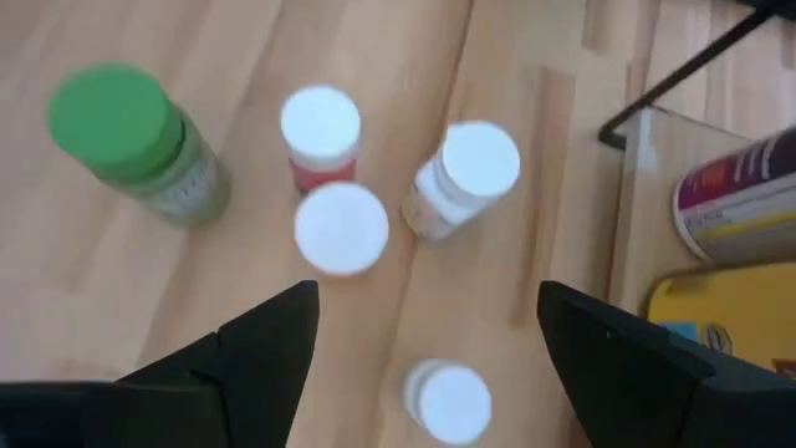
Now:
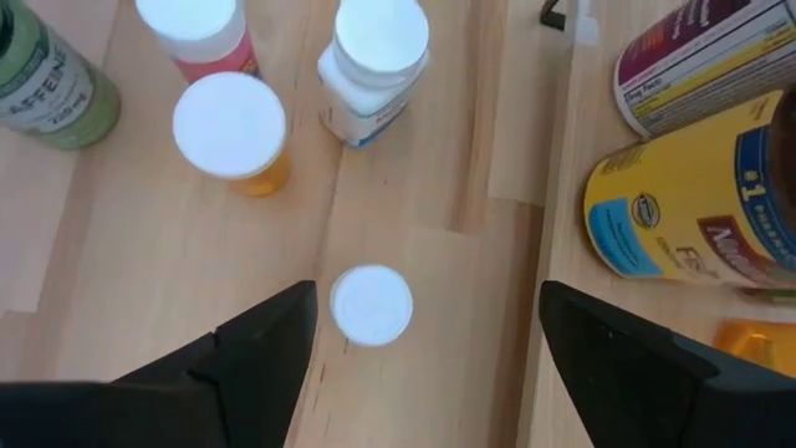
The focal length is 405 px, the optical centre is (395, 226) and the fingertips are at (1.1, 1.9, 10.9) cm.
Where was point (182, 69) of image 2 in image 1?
[301, 174]
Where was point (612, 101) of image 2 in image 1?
[670, 220]
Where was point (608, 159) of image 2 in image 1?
[672, 280]
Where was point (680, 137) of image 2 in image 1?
[751, 277]
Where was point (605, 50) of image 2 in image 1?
[663, 175]
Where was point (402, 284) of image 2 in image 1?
[482, 385]
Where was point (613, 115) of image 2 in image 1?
[671, 232]
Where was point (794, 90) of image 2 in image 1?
out of view
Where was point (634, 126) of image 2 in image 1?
[693, 248]
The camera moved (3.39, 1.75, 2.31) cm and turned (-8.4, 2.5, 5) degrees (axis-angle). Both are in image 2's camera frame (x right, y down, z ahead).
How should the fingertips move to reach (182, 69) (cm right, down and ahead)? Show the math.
In image 1: (301, 174)
Lens distortion: small
Without the rotation = (301, 174) rotated by (8.4, -2.5, -5) degrees = (272, 121)
Parallax in x = 272 - 182 = 90 px
Pixels from centre = 272 - 395 = -123 px
Depth = (focal length * move right - pixels from centre * move ahead) / parallax = (405 * 3.39 - (-123) * 2.31) / 90 = (1372.95 - (-284.13)) / 90 = 1657.08 / 90 = 18.4 cm
Right of the camera = (x - centre x) * depth / focal length = (182 - 395) * 18.4 / 405 = -9.7 cm
Down from the camera = (y - centre y) * depth / focal length = (69 - 226) * 18.4 / 405 = -7.1 cm
Offset = (right, down, depth) - fingertips = (-9.7, -7.1, 18.4) - (1.1, 1.9, 10.9) = (-10.8, -9.0, 7.5) cm
Between the fingers? no
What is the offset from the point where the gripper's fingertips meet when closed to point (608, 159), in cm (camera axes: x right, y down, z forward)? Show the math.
In image 1: (672, 280)
Lens distortion: small
Without the rotation = (672, 280) rotated by (8.4, -2.5, -5) degrees = (647, 197)
Parallax in x = 647 - 608 = 39 px
Pixels from centre = 647 - 395 = 252 px
Depth = (focal length * move right - pixels from centre * move ahead) / parallax = (405 * 3.39 - 252 * 2.31) / 39 = (1372.95 - 582.12) / 39 = 790.83 / 39 = 20.3 cm
Right of the camera ~ 10.9 cm
Down from the camera ~ -3.4 cm
Offset = (right, down, depth) - fingertips = (10.9, -3.4, 20.3) - (1.1, 1.9, 10.9) = (9.8, -5.3, 9.4) cm
Between the fingers? no
